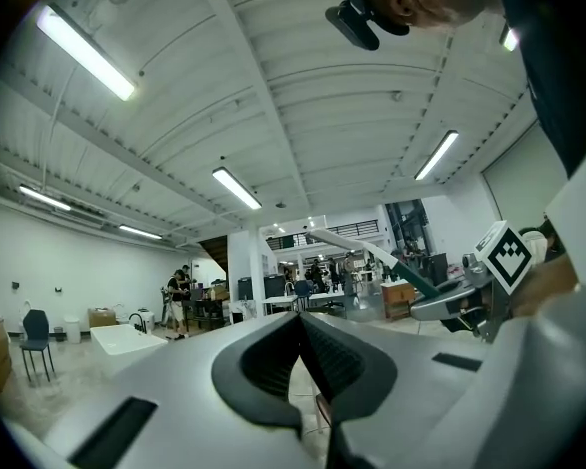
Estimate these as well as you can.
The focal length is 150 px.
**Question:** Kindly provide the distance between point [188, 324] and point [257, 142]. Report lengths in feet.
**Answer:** 17.5

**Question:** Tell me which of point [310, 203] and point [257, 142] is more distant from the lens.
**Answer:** point [310, 203]

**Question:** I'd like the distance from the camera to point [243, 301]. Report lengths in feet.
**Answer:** 10.6

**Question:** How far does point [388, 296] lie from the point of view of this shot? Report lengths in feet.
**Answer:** 8.8

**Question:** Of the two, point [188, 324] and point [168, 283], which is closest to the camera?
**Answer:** point [168, 283]

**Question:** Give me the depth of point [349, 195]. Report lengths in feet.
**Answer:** 11.5

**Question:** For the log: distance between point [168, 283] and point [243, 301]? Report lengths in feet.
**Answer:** 5.9

